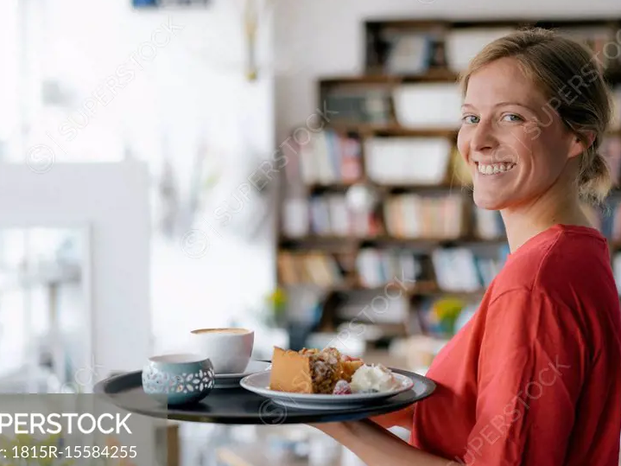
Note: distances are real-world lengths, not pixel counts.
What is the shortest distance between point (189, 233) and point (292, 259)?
2.02ft

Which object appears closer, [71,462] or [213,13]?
[71,462]

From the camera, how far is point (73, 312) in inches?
98.1

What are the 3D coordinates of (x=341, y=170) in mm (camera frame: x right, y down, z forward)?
(179, -357, 6092)

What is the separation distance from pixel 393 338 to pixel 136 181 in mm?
3984

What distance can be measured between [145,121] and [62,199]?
3.81 m

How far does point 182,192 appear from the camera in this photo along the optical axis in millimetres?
6073

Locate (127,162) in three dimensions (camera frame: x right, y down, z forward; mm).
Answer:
(-412, -159, 2398)

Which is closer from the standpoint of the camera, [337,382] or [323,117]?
[337,382]

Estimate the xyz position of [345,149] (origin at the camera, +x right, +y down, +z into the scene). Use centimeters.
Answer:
(20, -48, 605)

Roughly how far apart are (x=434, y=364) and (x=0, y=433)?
1040 mm

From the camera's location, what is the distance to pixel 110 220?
242cm

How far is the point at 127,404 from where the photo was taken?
1.45 meters

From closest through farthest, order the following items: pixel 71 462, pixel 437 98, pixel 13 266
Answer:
1. pixel 71 462
2. pixel 13 266
3. pixel 437 98

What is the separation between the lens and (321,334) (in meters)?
6.22

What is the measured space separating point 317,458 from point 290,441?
0.16 m

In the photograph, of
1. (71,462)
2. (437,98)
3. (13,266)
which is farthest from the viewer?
(437,98)

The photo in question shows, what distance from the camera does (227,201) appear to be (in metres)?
6.07

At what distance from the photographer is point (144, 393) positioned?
1585 millimetres

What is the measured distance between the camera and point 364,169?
20.0 feet

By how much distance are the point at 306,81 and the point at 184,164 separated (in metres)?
0.88

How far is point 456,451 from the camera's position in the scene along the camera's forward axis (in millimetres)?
1488
